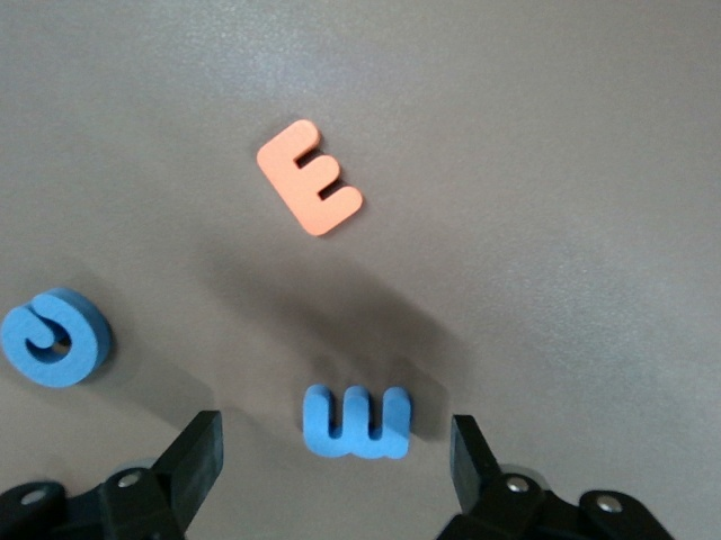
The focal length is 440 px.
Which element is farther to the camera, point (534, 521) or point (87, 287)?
point (87, 287)

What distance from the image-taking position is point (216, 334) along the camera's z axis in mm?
150

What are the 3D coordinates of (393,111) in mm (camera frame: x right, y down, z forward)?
(9, -50, 134)

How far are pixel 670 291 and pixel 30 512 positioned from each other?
18.9cm

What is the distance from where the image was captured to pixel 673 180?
0.138 m

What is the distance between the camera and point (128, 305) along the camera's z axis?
148 mm

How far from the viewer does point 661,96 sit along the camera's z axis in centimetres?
13.2

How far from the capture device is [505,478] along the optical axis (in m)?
0.110

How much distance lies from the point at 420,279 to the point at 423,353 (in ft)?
0.087

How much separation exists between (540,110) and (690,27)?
4.8 centimetres

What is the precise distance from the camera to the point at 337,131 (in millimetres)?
135

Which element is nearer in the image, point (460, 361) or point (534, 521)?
point (534, 521)

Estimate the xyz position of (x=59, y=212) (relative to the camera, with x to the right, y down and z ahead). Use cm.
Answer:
(-10.0, -2.1, 14.1)

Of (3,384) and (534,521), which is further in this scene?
(3,384)

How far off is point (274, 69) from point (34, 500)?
0.127 metres

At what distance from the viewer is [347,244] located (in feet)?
0.469

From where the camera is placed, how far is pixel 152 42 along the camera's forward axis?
130 millimetres
